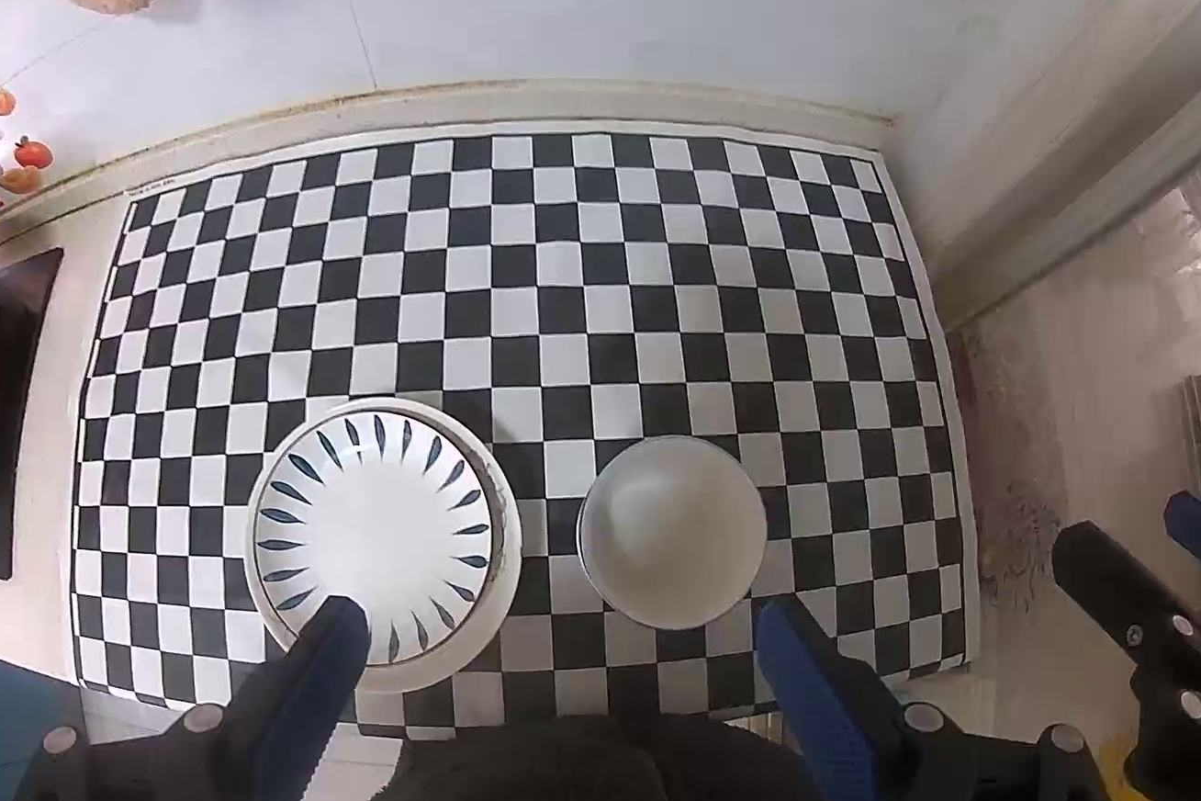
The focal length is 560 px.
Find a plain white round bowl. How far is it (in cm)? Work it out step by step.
Pixel: (669, 529)
Opposite edges: (630, 618), (716, 446)
Span in pixels = sqrt((716 - 630)**2 + (618 - 446)**2) = 192 px
Actual span ~ 11.7 cm
Depth = focal length * actual span / span in pixels = 560 * 11.7 / 192 = 34.1 cm
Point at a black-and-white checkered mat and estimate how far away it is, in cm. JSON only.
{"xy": [518, 300], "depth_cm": 45.2}
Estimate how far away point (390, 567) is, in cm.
37.8
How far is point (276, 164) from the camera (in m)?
0.484
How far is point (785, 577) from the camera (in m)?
0.409
